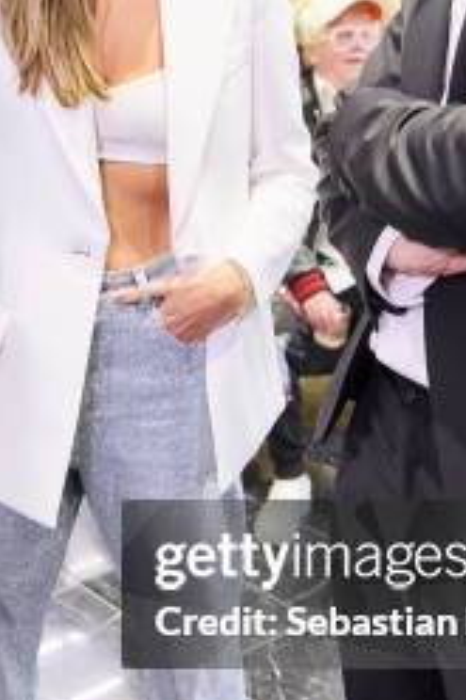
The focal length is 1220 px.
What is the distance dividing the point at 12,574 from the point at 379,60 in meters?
0.85

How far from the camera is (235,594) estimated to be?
6.40 ft

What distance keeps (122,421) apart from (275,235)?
1.10 feet

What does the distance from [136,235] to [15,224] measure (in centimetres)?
17

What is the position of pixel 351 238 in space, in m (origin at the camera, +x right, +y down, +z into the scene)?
(0.14, -0.13, 1.42)

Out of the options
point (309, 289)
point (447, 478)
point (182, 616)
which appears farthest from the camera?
point (309, 289)

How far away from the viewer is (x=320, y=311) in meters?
2.86

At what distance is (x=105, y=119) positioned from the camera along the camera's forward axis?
5.20ft

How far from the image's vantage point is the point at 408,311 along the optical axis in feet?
4.62

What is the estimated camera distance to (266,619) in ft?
10.3

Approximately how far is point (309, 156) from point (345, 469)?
494 mm

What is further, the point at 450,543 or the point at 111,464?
the point at 111,464

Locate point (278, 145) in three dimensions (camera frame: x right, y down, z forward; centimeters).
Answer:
(7, -30, 176)

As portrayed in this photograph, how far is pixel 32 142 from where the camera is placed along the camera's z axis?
5.07 feet

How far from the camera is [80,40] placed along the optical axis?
5.05 ft

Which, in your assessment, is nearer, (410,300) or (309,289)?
(410,300)

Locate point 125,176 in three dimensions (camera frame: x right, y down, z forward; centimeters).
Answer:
(-14, -23, 163)

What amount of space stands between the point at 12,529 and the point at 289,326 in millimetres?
1978

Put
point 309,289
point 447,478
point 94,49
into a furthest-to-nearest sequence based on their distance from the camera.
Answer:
point 309,289 > point 94,49 > point 447,478

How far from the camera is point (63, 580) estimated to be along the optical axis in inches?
127

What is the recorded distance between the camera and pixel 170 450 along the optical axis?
1679 mm

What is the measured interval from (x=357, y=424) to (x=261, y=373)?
0.27m
